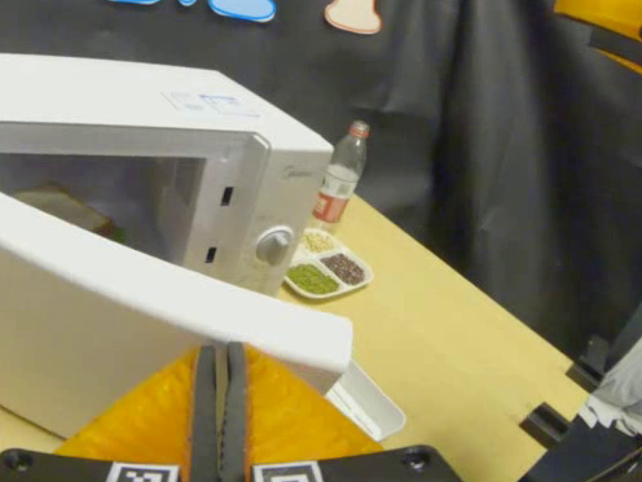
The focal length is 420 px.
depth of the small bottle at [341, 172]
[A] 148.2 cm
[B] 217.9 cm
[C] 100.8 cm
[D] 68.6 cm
D
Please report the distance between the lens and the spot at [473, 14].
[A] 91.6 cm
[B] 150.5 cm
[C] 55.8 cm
A
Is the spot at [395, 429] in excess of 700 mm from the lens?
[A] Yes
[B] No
B
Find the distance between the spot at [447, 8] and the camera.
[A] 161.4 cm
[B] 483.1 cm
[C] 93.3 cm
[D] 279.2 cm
C
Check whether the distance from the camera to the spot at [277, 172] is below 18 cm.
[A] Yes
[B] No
B
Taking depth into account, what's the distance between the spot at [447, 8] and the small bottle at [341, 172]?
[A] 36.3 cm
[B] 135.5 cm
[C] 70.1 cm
C
